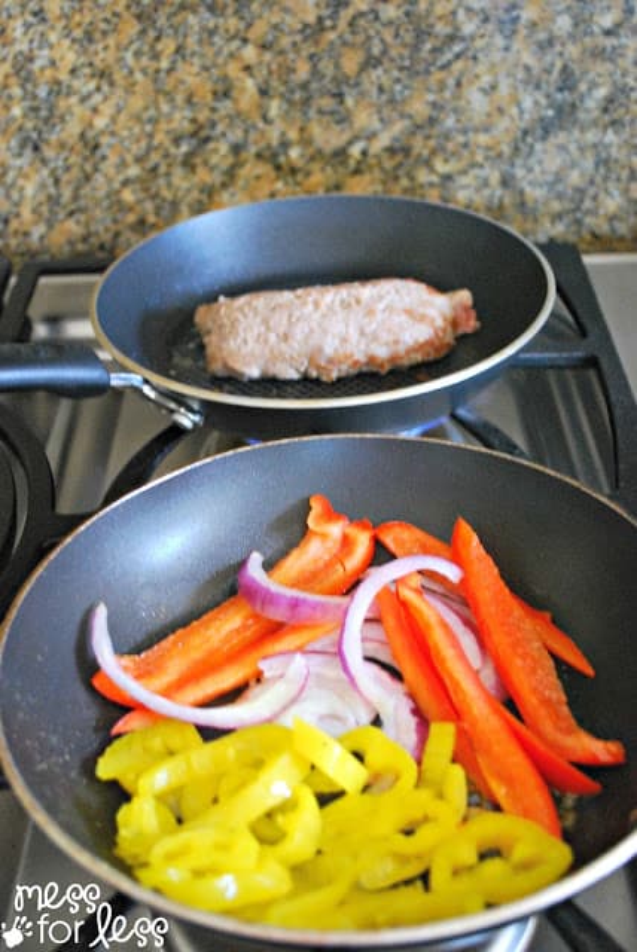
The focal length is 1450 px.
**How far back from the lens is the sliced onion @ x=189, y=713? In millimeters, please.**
~632 mm

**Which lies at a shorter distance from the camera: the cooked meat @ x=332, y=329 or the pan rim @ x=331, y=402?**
the pan rim

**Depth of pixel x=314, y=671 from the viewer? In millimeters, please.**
~664 mm

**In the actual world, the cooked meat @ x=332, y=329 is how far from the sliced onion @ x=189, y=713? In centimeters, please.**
~28.5 cm

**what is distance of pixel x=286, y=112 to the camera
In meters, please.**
~0.913 m

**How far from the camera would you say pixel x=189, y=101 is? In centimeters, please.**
~91.0 cm

